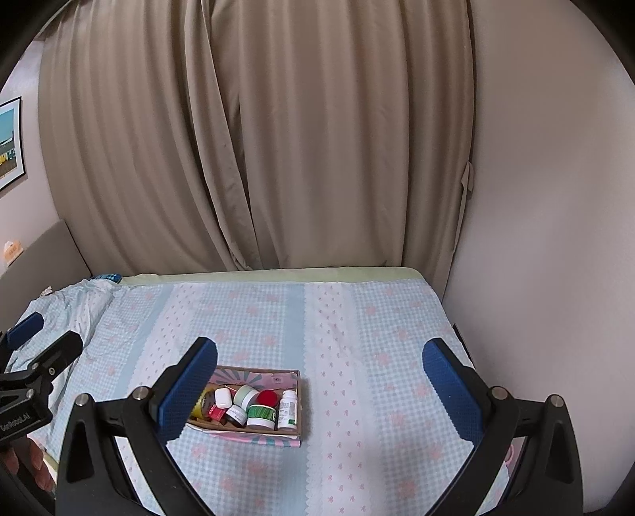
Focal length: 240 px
Q1. What's the camera depth reading for pixel (x=238, y=137) in centimeters? Use a full sentence.
A1. Pixel (x=238, y=137) is at a depth of 77.1 cm.

Q2. Need depth of pixel (x=167, y=222) from the camera. Answer in centimeters. Use a full sentence.
A2. From where the picture was taken, pixel (x=167, y=222) is about 87.6 cm away.

Q3. I want to know how far pixel (x=472, y=110) is from the camera. Answer in centimeters. Use a full sentence.
A3. From where the picture was taken, pixel (x=472, y=110) is about 61.5 cm away.

Q4. distance from pixel (x=182, y=158) to pixel (x=432, y=402) in centimeters? Use a full sentence.
A4. The distance from pixel (x=182, y=158) to pixel (x=432, y=402) is 110.7 cm.

Q5. So how much further back is pixel (x=376, y=183) than pixel (x=432, y=402), then in centimeters? Use a full sentence.
A5. Subtracting the depth of pixel (x=432, y=402) from that of pixel (x=376, y=183) gives 32.8 cm.

